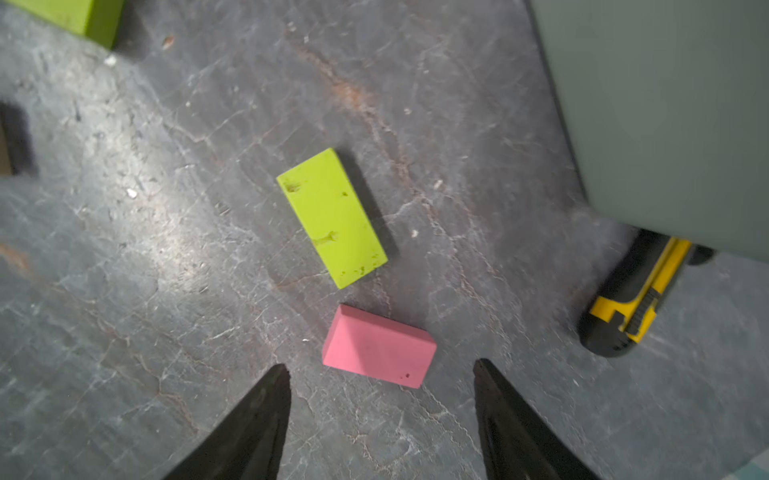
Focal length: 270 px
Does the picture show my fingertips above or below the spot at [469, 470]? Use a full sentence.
In the picture, the fingertips are above the spot at [469, 470].
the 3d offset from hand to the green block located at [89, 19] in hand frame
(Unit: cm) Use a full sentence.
The arm brings its fingertips to the green block located at [89, 19] by translating the gripper 11.1cm left, 11.0cm up and 6.1cm forward.
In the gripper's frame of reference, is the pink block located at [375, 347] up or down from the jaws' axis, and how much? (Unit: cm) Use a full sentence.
In the tool frame, the vertical correction needed to align with the pink block located at [375, 347] is 3.1cm down.
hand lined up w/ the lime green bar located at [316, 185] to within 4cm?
No.
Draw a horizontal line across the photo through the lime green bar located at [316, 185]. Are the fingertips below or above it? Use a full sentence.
In the photo, the fingertips are below the lime green bar located at [316, 185].
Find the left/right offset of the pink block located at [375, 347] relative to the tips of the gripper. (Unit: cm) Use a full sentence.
Centering the tool tip on the pink block located at [375, 347] calls for a sideways translation of 0.3cm left.
